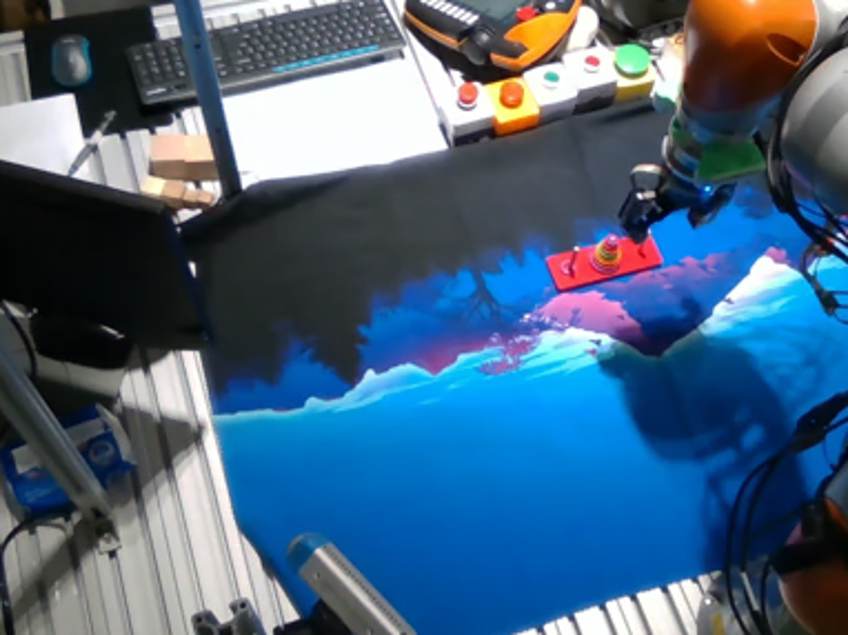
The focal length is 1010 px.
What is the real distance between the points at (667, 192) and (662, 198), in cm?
1.7
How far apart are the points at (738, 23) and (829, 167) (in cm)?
18.9
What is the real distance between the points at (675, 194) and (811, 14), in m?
0.293
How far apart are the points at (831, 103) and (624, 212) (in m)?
0.441
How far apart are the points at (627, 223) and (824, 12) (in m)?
0.363
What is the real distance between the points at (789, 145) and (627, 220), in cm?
39.0
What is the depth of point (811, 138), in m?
0.866
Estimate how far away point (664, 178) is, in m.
1.214
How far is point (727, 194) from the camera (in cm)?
128.1
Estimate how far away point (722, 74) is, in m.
0.991
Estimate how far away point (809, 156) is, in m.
0.871
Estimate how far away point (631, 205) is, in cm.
125.1
